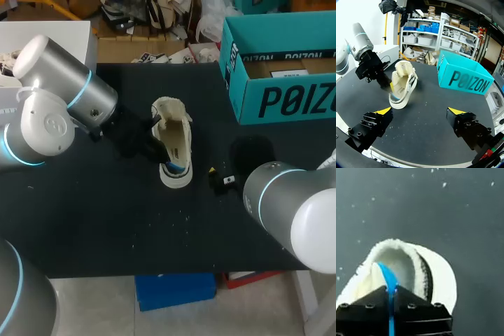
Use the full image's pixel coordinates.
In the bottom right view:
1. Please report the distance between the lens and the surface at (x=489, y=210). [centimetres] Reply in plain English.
The surface at (x=489, y=210) has a depth from the camera of 14.8cm.
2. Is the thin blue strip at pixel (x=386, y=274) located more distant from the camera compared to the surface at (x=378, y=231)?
Nope.
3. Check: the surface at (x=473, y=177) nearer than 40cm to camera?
Yep.
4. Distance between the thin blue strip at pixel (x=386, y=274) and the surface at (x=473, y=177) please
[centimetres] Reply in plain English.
The straight-line distance between the thin blue strip at pixel (x=386, y=274) and the surface at (x=473, y=177) is 11.7cm.
